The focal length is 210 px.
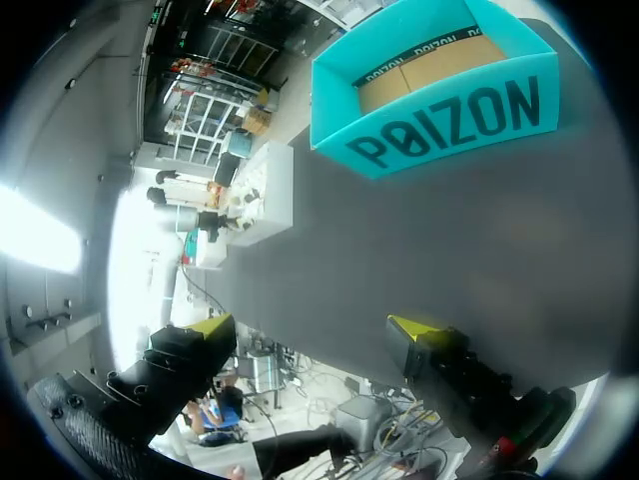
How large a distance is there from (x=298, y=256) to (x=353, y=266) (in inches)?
8.09

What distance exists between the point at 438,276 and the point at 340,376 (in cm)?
143.1

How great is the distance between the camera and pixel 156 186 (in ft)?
11.992

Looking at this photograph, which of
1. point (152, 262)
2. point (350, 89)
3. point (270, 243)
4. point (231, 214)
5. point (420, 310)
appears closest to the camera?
point (420, 310)

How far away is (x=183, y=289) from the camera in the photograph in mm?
3606

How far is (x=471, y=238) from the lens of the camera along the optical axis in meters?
0.248

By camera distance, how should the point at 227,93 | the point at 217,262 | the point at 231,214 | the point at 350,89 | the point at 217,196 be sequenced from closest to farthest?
the point at 350,89, the point at 231,214, the point at 217,262, the point at 227,93, the point at 217,196

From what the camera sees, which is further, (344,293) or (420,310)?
(344,293)

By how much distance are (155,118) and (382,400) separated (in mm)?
6297

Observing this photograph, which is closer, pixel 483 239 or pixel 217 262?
pixel 483 239

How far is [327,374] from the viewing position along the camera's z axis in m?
1.446

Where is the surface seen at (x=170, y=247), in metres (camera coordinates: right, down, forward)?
(-0.520, 0.023, 0.642)

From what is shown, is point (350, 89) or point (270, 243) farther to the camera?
point (270, 243)

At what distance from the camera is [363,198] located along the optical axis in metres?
0.426

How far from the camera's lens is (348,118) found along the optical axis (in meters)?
0.394

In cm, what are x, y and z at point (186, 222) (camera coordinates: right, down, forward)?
(-45.2, -6.6, 65.4)

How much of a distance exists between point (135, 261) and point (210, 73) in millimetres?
3710

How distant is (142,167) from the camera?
3427 mm

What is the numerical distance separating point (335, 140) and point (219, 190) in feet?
15.747

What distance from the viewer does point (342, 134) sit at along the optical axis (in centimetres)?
27.0

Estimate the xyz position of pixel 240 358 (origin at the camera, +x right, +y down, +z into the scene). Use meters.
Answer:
(-0.743, 1.195, 1.824)

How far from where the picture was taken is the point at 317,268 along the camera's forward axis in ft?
1.709

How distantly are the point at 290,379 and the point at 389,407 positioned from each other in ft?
3.998
